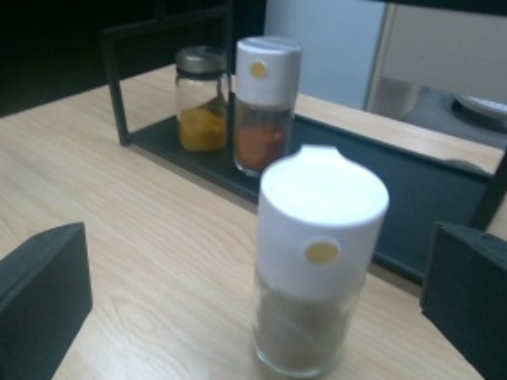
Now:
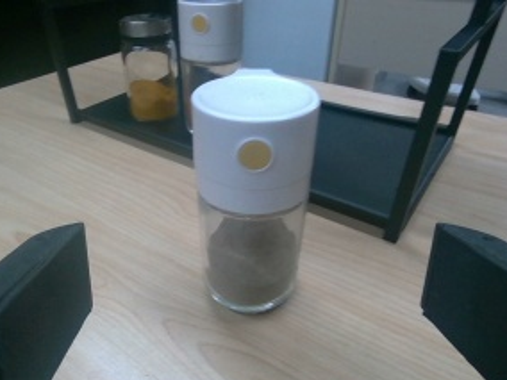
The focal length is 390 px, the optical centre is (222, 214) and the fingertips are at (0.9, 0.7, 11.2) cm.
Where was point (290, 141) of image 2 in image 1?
[356, 243]
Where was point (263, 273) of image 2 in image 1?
[312, 345]
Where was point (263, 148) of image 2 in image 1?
[330, 249]
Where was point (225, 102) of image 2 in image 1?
[296, 198]
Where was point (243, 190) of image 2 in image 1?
[305, 278]
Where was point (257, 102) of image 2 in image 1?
[327, 202]
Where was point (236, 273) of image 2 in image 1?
[286, 342]
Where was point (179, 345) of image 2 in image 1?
out of view
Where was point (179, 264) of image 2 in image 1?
[225, 314]
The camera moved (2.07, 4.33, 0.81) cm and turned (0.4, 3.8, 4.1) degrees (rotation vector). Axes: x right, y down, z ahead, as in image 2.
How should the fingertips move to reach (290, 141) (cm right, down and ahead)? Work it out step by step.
Match in image 1: (356, 243)
Lens distortion: small
Corrected for the turn = (356, 243) rotated by (-0.4, -3.8, -4.1) degrees = (330, 237)
Shift in y = 237 - 141 = 96 px
Pixels from centre = 237 - 214 = 23 px
Depth = (focal length * move down - pixels from centre * move ahead) / shift = (390 * 4.33 - 23 * 0.81) / 96 = (1688.7 - 18.63) / 96 = 1670.07 / 96 = 17.4 cm
Right of the camera = (x - centre x) * depth / focal length = (290 - 222) * 17.4 / 390 = 3.0 cm
Down from the camera = (y - centre y) * depth / focal length = (141 - 214) * 17.4 / 390 = -3.3 cm
From the fingertips = (right, down, depth) - fingertips = (3.0, -3.3, 17.4) - (0.9, 0.7, 11.2) = (2.1, -4.0, 6.2) cm
Between the fingers? no
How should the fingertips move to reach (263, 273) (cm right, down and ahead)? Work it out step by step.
Match in image 1: (312, 345)
Lens distortion: small
Corrected for the turn = (312, 345) rotated by (-0.4, -3.8, -4.1) degrees = (294, 340)
Shift in y = 340 - 273 = 67 px
Pixels from centre = 340 - 214 = 126 px
Depth = (focal length * move down - pixels from centre * move ahead) / shift = (390 * 4.33 - 126 * 0.81) / 67 = (1688.7 - 102.06) / 67 = 1586.64 / 67 = 23.7 cm
Right of the camera = (x - centre x) * depth / focal length = (263 - 222) * 23.7 / 390 = 2.5 cm
Down from the camera = (y - centre y) * depth / focal length = (273 - 214) * 23.7 / 390 = 3.6 cm
From the fingertips = (right, down, depth) - fingertips = (2.5, 3.6, 23.7) - (0.9, 0.7, 11.2) = (1.6, 2.9, 12.5) cm
Between the fingers? no
